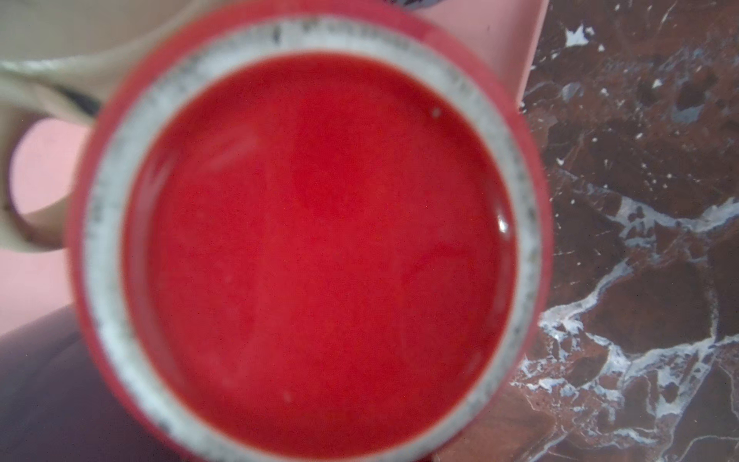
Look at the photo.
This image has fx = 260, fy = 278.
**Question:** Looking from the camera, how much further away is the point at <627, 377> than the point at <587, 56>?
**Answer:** about 3.4cm

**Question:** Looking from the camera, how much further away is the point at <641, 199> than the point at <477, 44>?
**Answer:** about 2.5cm

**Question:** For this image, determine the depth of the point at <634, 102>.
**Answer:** about 13.5cm

